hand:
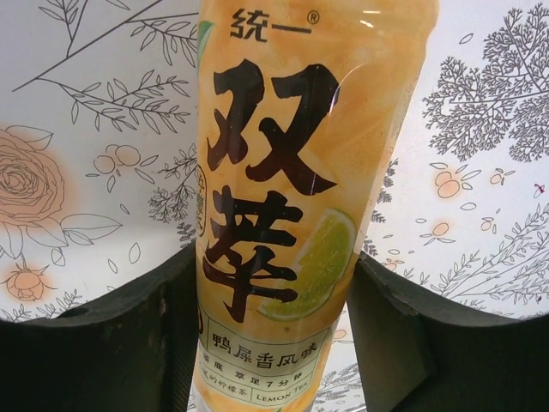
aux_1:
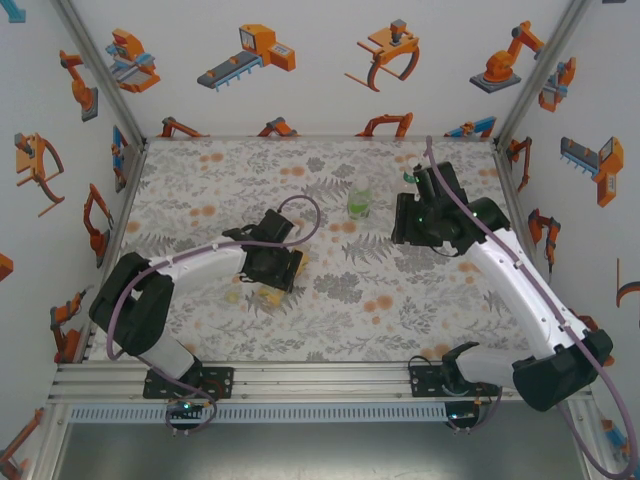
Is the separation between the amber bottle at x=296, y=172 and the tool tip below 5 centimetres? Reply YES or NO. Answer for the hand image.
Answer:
NO
